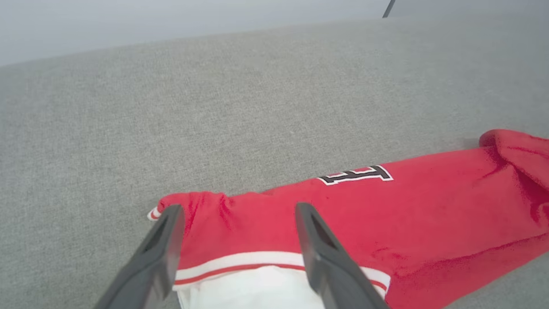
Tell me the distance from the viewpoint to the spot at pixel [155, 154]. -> The camera is 0.259 meters from the spot at pixel [155, 154].
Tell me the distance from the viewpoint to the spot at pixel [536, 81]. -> The camera is 0.423 meters from the spot at pixel [536, 81].
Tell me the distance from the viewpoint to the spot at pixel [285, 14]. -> The camera is 0.626 meters from the spot at pixel [285, 14].
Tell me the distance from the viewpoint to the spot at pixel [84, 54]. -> The camera is 0.346 meters from the spot at pixel [84, 54].
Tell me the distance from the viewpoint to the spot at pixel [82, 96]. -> The camera is 0.291 meters from the spot at pixel [82, 96].
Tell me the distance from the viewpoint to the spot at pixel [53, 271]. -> The camera is 0.191 meters from the spot at pixel [53, 271].
